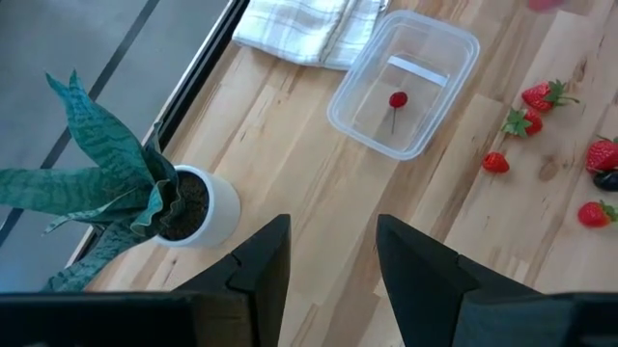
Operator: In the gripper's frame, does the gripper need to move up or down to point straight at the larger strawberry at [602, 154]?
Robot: Down
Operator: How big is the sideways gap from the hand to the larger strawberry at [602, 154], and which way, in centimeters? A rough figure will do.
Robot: Right: 30 centimeters
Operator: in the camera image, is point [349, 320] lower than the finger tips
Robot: Yes
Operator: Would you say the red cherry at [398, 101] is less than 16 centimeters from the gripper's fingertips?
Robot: No
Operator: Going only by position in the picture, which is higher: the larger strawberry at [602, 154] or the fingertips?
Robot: The larger strawberry at [602, 154]
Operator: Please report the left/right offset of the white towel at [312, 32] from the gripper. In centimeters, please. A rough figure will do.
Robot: Left: 1 centimeter
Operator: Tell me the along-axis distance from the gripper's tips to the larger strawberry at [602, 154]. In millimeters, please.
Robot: 222 millimeters
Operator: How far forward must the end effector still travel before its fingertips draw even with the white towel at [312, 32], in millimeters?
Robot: 384 millimeters
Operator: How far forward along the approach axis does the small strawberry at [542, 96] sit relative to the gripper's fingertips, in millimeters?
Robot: 270 millimeters
